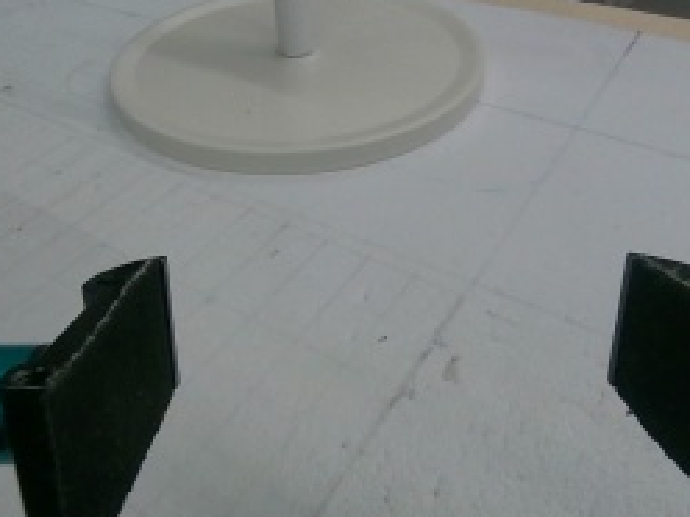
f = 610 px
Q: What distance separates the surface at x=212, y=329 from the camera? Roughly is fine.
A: Around 21 cm.
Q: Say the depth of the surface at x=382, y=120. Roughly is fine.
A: Approximately 29 cm.
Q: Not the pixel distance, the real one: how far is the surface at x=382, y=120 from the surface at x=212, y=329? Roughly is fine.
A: It's about 13 cm.
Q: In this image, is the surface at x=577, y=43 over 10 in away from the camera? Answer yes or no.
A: yes
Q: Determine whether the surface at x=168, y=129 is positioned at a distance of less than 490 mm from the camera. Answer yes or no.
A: yes
